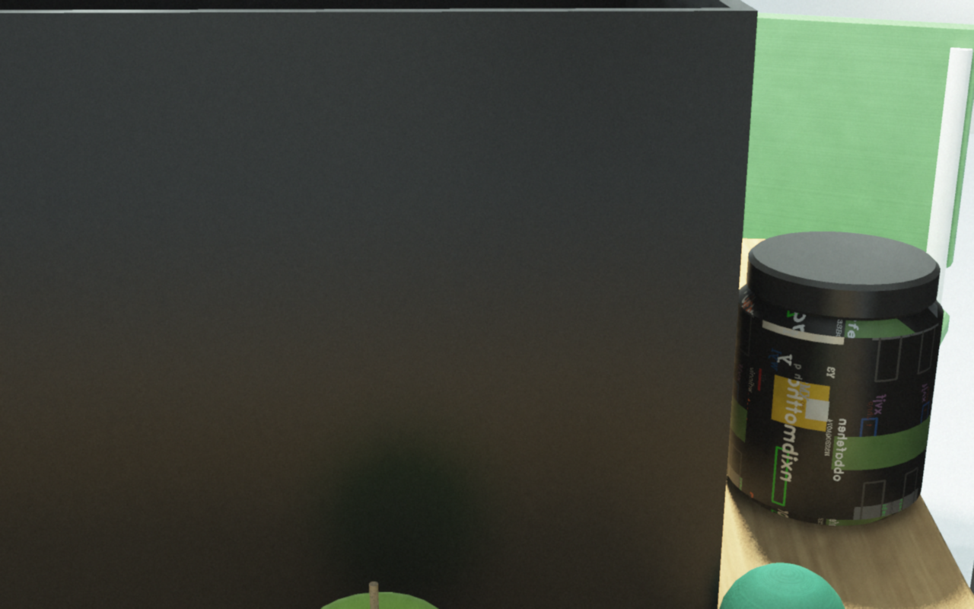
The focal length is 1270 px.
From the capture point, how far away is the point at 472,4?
25.38 inches

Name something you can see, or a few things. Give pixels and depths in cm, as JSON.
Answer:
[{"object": "jar", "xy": [834, 376], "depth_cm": 49.6}]

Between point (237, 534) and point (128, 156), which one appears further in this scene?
point (237, 534)

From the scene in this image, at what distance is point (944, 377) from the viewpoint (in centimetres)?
272.4

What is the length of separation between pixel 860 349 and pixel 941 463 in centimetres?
199.3

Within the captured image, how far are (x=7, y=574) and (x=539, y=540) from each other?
0.578 ft

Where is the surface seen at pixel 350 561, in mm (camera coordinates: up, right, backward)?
(-85, -45, -418)

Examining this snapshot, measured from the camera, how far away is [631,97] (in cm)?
36.6

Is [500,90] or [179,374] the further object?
[179,374]

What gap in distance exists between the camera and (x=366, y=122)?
0.37 metres

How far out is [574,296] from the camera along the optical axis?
38.6 cm

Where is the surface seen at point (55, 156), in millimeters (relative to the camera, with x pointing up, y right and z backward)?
(43, -126, -372)

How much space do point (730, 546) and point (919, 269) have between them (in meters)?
0.13

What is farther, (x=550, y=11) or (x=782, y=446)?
(x=782, y=446)

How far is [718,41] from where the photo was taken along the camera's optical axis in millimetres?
360

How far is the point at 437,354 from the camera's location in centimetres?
39.3

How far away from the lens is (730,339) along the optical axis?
0.39 m

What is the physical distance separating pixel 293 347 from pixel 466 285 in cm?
5.7
